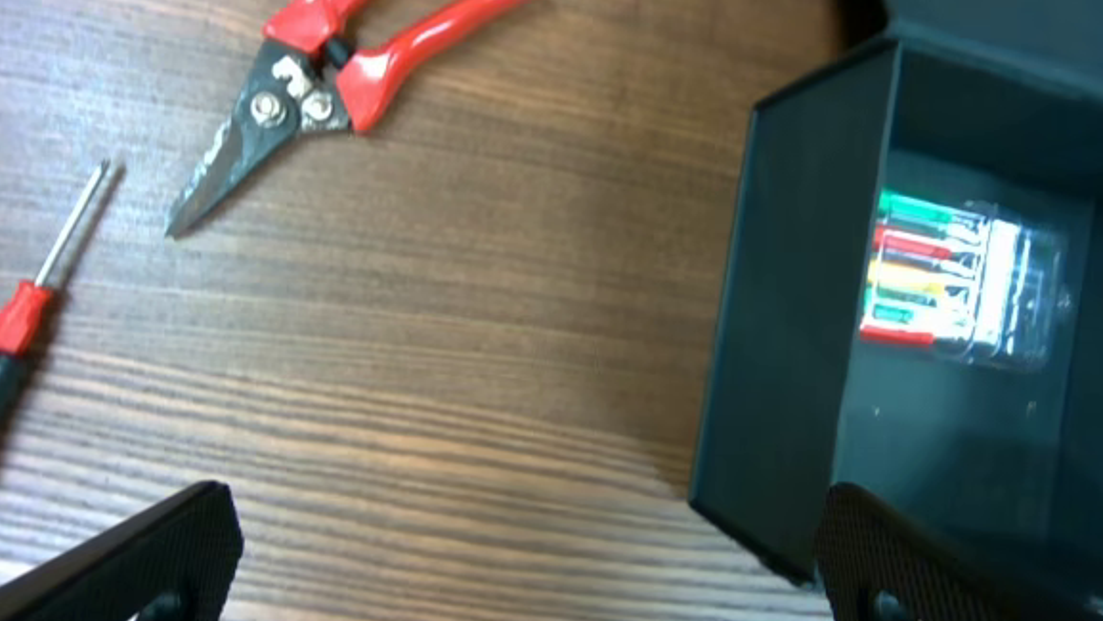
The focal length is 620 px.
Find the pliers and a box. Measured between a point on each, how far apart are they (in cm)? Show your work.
Pliers: pixel (322, 86), depth: about 22.8 cm
Box: pixel (979, 109), depth: about 23.5 cm
Difference in the image plane: about 24.9 cm
Depth difference = 23.5 - 22.8 = 0.7 cm
Straight-line distance = sqrt(difference in the image plane^2 + depth difference^2) = sqrt(24.9^2 + 0.7^2) = 24.9 cm
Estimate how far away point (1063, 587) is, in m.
0.24
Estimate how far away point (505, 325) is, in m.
0.25
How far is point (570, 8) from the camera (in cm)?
25.9
